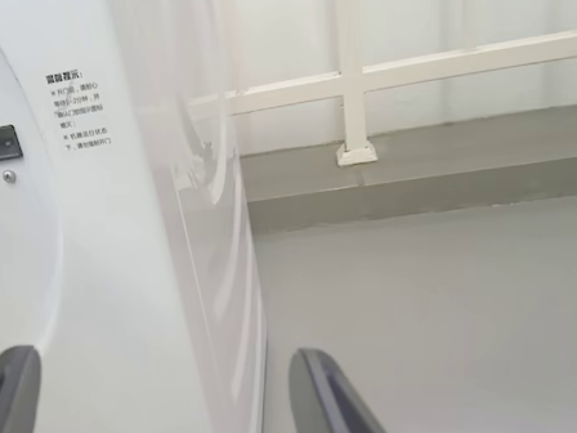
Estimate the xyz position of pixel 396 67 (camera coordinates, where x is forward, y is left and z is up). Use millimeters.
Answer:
(1177, -177, 257)

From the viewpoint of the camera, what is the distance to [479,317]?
3.057ft

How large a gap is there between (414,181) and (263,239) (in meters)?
0.283

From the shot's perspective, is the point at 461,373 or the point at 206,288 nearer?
the point at 206,288

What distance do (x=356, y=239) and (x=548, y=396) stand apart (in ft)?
1.505

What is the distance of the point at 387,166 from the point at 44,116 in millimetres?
924

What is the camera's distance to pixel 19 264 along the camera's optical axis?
1.385 ft

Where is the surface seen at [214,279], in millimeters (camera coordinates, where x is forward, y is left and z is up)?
(531, 63, -53)

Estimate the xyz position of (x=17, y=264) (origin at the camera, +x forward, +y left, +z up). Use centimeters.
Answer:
(42.2, 19.4, -3.4)

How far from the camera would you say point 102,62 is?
34.3cm

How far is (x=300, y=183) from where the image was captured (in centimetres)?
119.9

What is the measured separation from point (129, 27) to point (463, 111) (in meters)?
1.058

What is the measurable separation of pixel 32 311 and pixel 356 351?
0.545 m

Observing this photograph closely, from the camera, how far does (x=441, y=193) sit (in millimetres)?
1222

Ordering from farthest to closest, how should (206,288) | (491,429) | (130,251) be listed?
(491,429)
(206,288)
(130,251)

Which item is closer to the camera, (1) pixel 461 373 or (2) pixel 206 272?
(2) pixel 206 272

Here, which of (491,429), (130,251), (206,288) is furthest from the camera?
(491,429)

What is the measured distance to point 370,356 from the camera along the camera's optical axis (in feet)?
2.887

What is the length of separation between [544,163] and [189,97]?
0.864 m

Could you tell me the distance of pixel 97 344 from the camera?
430mm

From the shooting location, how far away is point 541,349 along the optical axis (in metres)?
0.860

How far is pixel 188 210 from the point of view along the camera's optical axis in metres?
0.461
